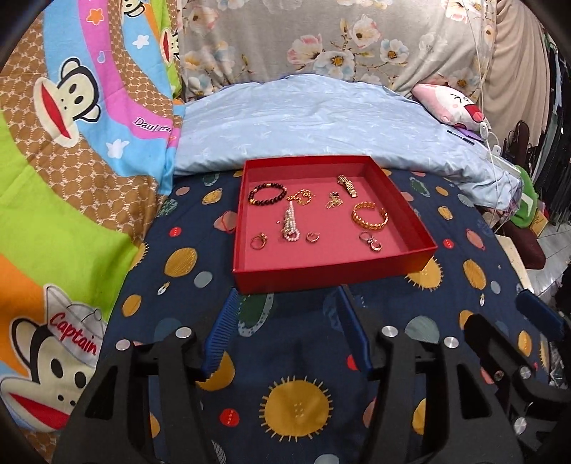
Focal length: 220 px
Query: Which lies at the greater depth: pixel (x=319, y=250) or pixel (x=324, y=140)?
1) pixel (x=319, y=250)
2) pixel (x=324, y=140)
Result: 2
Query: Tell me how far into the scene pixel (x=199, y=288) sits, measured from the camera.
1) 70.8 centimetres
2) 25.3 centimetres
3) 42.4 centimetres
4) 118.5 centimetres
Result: 2
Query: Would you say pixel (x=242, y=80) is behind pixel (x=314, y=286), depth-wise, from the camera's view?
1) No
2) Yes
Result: 2
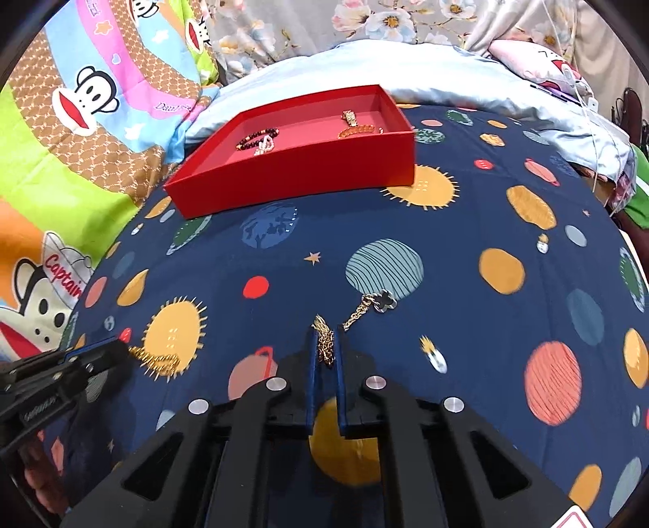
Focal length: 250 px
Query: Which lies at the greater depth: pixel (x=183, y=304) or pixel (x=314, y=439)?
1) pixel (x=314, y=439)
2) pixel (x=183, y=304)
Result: 2
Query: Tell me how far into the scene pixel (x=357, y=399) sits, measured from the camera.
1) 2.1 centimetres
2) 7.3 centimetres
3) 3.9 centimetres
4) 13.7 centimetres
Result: 2
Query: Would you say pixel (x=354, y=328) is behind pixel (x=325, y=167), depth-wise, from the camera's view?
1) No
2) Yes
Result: 1
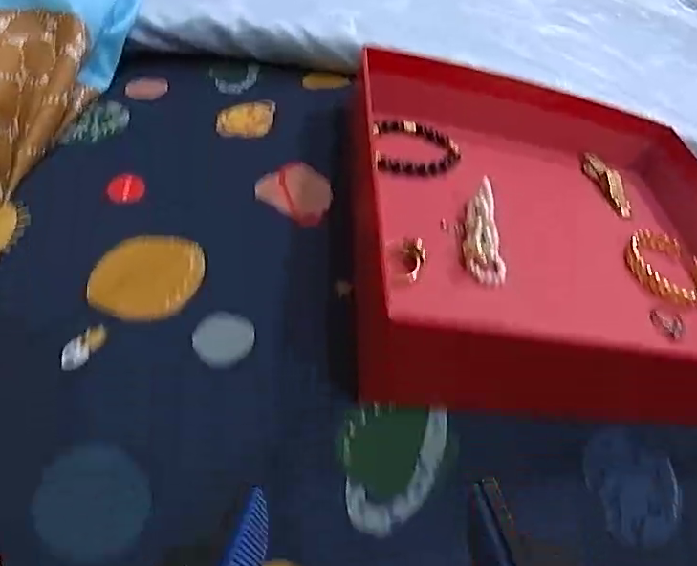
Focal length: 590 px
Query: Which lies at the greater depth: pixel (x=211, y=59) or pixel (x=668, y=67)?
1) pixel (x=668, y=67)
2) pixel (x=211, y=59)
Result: 1
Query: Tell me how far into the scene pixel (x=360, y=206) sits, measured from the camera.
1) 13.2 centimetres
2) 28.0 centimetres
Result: 2
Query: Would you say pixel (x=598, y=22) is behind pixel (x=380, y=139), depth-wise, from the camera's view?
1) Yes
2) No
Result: 1
